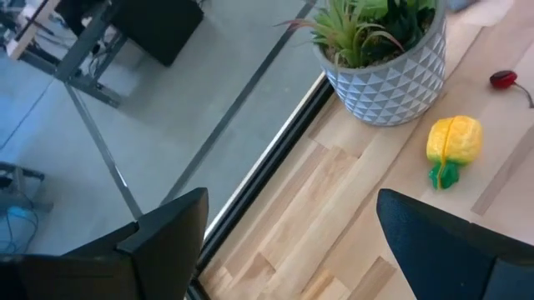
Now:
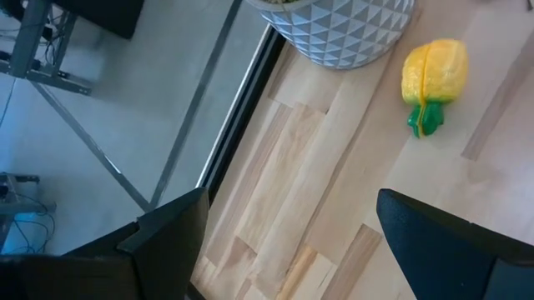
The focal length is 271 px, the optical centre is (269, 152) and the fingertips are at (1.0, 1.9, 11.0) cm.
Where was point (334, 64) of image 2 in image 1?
[372, 120]
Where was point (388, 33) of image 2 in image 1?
[419, 104]
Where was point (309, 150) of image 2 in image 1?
[340, 185]
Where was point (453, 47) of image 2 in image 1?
[472, 123]
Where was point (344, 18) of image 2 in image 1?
[391, 87]
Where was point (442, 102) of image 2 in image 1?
[459, 164]
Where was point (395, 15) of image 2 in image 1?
[428, 92]
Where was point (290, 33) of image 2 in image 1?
[346, 90]
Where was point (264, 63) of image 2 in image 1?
[311, 109]
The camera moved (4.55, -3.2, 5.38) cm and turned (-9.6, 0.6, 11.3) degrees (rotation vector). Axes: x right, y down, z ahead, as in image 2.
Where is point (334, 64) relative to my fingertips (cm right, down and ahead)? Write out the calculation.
Match in image 1: (372, 120)
Lens distortion: small
Corrected for the turn = (372, 120) rotated by (9.6, -0.6, -11.3) degrees = (360, 53)
Disparity in x = 360 − 334 = 26 px
Pixels from centre = 360 − 269 = 91 px
Depth = (focal length × move right − pixels from centre × move ahead) ÷ disparity = (271 × 4.55 − 91 × 5.38) ÷ 26 = (1233.05 − 489.58) ÷ 26 = 743.47 ÷ 26 = 28.6 cm
Right of the camera = (x − centre x) × depth ÷ focal length = (334 − 269) × 28.6 ÷ 271 = 6.9 cm
Down from the camera = (y − centre y) × depth ÷ focal length = (64 − 152) × 28.6 ÷ 271 = -9.3 cm
From the fingertips = (right, down, depth) − fingertips = (6.9, -9.3, 28.6) − (1.0, 1.9, 11.0) = (5.9, -11.2, 17.6) cm
Between the fingers? no
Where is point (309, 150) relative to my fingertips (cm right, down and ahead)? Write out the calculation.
Match in image 1: (340, 185)
Lens distortion: small
Corrected for the turn = (340, 185) rotated by (9.6, -0.6, -11.3) degrees = (337, 125)
Disparity in x = 337 − 309 = 28 px
Pixels from centre = 337 − 269 = 68 px
Depth = (focal length × move right − pixels from centre × move ahead) ÷ disparity = (271 × 4.55 − 68 × 5.38) ÷ 28 = (1233.05 − 365.84) ÷ 28 = 867.21 ÷ 28 = 31.0 cm
Right of the camera = (x − centre x) × depth ÷ focal length = (309 − 269) × 31.0 ÷ 271 = 4.6 cm
Down from the camera = (y − centre y) × depth ÷ focal length = (150 − 152) × 31.0 ÷ 271 = -0.2 cm
From the fingertips = (right, down, depth) − fingertips = (4.6, -0.2, 31.0) − (1.0, 1.9, 11.0) = (3.6, -2.1, 20.0) cm
Between the fingers? no
